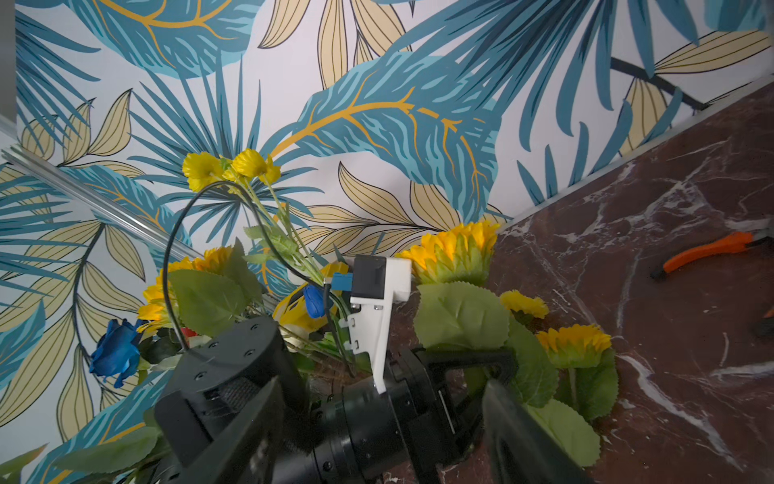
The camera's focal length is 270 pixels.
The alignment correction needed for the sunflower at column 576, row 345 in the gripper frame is 23.4 cm right and 16.5 cm down.
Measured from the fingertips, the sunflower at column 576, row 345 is 33.8 cm away.
